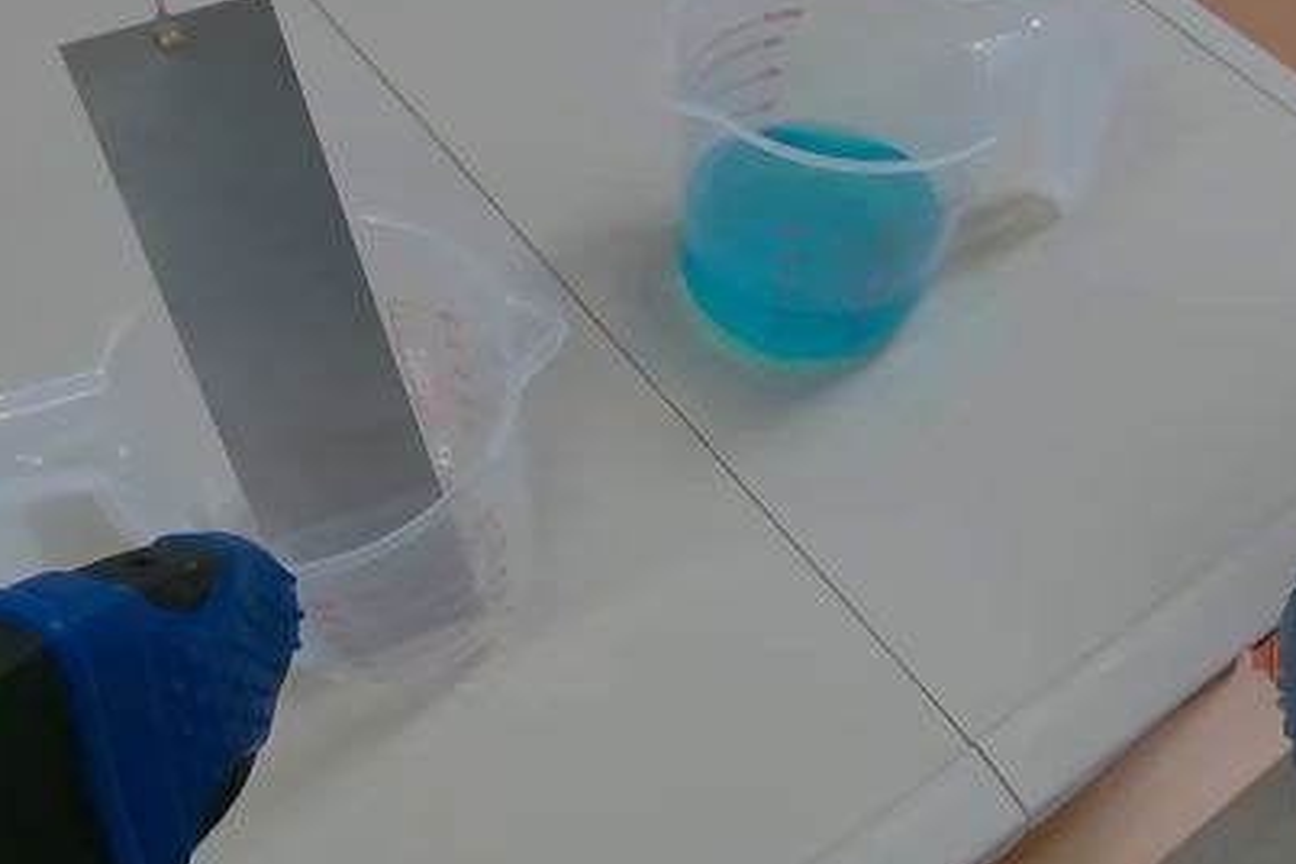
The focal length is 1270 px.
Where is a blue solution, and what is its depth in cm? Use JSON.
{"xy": [807, 262], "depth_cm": 34.0}
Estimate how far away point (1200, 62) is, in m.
0.46
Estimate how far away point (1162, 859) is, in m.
0.54
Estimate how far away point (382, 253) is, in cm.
29.0
